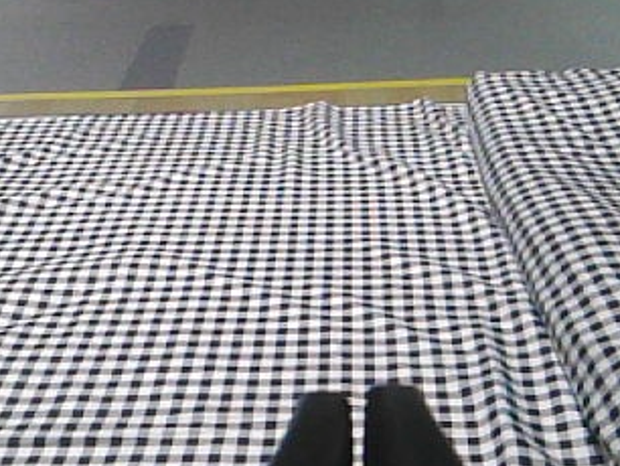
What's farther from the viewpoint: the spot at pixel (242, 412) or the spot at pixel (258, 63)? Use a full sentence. Checking the spot at pixel (242, 412) against the spot at pixel (258, 63), the farther from the camera turns out to be the spot at pixel (258, 63).
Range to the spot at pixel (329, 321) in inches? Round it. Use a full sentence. The camera's distance to the spot at pixel (329, 321) comes out to 38 inches.
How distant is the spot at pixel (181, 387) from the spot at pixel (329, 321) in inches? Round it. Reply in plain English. Straight-line distance, the spot at pixel (329, 321) to the spot at pixel (181, 387): 6 inches.
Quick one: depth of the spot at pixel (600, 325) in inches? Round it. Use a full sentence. In this image, the depth of the spot at pixel (600, 325) is roughly 33 inches.
